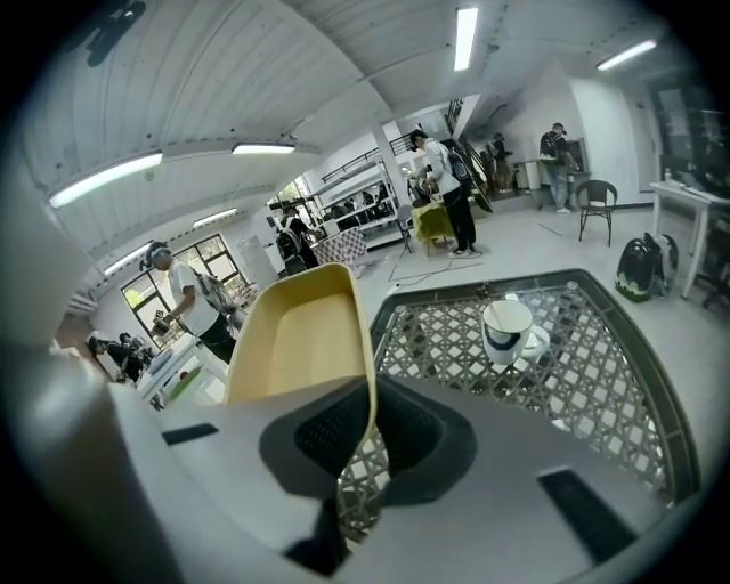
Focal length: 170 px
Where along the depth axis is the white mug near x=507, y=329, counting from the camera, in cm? 19.9
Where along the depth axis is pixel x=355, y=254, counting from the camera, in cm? 277.4
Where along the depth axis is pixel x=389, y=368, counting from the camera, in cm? 35.5
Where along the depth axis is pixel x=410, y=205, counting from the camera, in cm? 286.4
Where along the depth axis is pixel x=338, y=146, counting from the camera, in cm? 338.3
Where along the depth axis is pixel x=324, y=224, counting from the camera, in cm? 270.8
